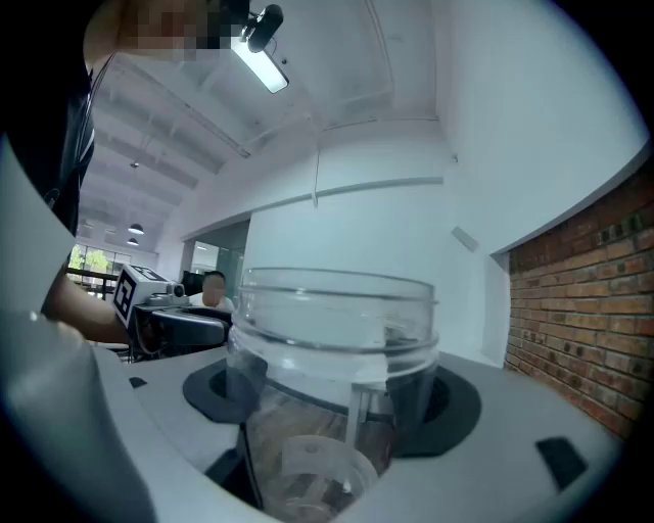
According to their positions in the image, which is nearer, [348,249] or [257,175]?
[348,249]

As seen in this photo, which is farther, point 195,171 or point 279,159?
point 195,171

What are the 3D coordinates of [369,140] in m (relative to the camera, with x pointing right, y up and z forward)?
(0.446, 1.312, 1.371)

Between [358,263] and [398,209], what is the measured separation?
0.577 m

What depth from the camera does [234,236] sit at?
138.94 inches

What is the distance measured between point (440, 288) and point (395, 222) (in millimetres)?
640

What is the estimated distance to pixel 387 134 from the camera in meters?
1.296

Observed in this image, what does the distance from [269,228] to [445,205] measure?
1.841m

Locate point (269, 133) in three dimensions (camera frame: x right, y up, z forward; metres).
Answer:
(-0.957, 2.117, 1.995)

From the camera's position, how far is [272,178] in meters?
1.869

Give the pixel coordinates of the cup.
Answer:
(333, 383)

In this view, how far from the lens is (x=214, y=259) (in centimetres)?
469.1

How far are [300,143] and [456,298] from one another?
8.042 ft

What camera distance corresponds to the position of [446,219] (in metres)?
1.045

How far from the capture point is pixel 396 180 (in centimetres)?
120.7

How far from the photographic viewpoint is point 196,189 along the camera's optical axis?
10.821 feet

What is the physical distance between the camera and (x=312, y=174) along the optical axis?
1578 mm

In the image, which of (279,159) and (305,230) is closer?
(305,230)
